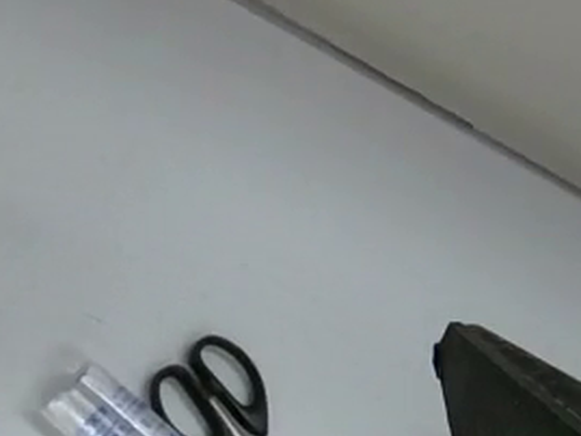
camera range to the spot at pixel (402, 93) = 65.1 centimetres.
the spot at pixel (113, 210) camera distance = 47.4 centimetres.
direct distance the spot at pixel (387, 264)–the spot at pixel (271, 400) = 13.6 centimetres.
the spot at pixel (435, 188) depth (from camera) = 61.2 centimetres.
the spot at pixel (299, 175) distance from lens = 55.6 centimetres.
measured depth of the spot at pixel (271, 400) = 46.3 centimetres.
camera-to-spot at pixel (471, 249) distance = 59.9 centimetres.
